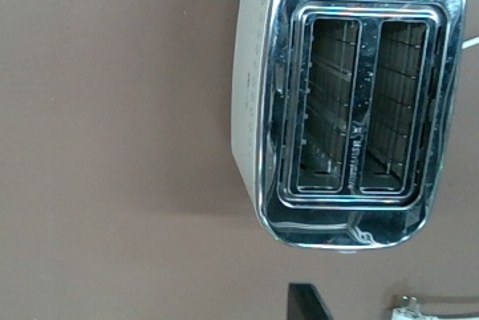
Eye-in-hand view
what's the forward distance to the toaster at 349,100 from the fingertips along the approach axis
In centimeters, please. Roughly is fine.
24

How much lateral travel brings the tool tip in line with the toaster at 349,100 (centimeters)? Roughly is fine.
right 15

Tool frame: the toaster at 349,100's up/down offset from the tool axis (centimeters)? Roughly is fine.
up 4

